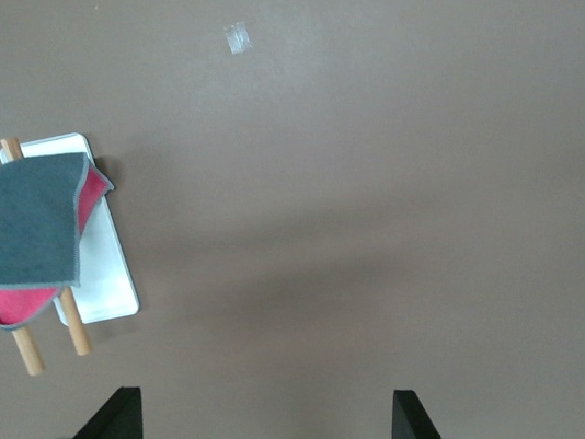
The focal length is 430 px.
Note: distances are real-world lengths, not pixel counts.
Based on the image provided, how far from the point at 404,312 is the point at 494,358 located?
0.152 meters

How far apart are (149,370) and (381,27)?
536mm

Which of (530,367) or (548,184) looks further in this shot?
(530,367)

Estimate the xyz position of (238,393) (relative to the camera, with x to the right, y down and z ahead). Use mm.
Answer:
(-77, 248, 594)

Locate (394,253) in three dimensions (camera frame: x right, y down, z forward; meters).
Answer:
(0.134, 0.045, 0.553)

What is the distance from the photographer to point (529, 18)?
49.8 centimetres

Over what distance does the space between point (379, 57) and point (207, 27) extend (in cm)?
20.2

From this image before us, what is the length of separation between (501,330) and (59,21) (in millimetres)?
678

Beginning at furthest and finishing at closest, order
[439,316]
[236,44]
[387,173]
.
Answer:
[439,316] → [387,173] → [236,44]

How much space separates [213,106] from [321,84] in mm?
132

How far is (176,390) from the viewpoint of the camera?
59.2 cm

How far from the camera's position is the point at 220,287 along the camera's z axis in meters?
0.560

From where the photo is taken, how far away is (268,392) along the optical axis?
59.4 centimetres

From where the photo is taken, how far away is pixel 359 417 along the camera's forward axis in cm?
60.4

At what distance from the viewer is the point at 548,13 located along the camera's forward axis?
49.7 cm

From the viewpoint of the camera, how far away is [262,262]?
21.79 inches

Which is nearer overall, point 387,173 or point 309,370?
point 387,173

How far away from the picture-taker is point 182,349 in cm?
57.8

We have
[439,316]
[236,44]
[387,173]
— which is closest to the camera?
[236,44]

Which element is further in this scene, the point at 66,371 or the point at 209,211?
the point at 66,371

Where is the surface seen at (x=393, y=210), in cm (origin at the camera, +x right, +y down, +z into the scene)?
(12.9, -1.1, 54.2)

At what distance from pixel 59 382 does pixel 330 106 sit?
528 mm

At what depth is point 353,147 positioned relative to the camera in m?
0.525
